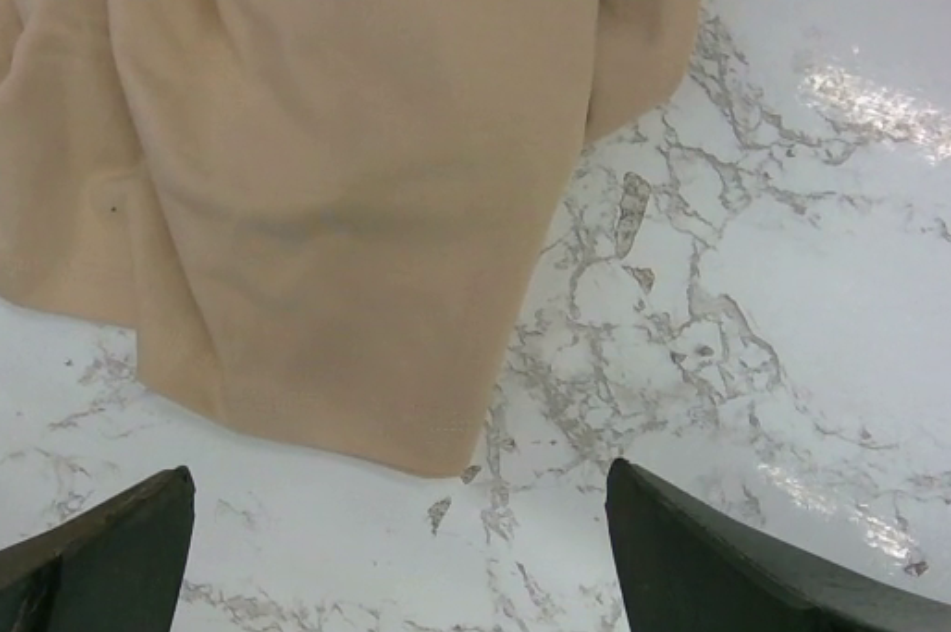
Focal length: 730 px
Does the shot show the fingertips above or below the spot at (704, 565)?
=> above
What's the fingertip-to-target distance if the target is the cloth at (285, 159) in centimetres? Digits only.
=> 13.3
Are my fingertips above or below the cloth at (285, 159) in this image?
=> below
